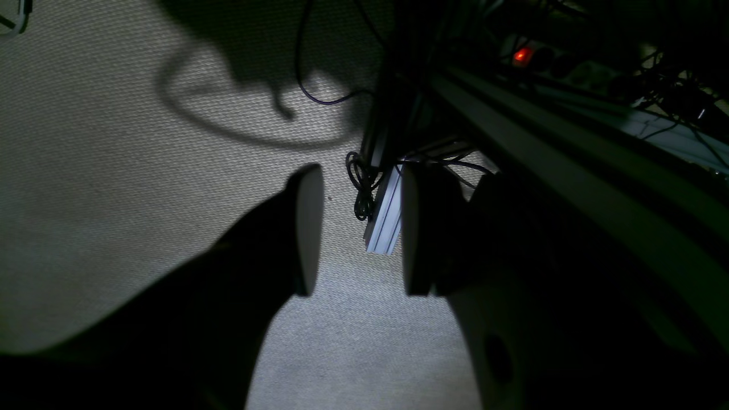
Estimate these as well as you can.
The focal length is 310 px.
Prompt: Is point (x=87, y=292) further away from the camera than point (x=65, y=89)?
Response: Yes.

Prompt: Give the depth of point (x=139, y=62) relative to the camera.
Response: From where the picture was taken, point (x=139, y=62) is about 0.550 m away.

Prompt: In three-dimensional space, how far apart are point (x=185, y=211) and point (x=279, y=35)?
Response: Measured point to point, point (x=185, y=211) and point (x=279, y=35) are 0.434 m apart.

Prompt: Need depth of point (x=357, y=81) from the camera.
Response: The camera sees point (x=357, y=81) at a depth of 0.576 m.

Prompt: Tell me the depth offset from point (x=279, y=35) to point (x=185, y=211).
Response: Subtracting the depth of point (x=279, y=35) from that of point (x=185, y=211) gives 0.161 m.

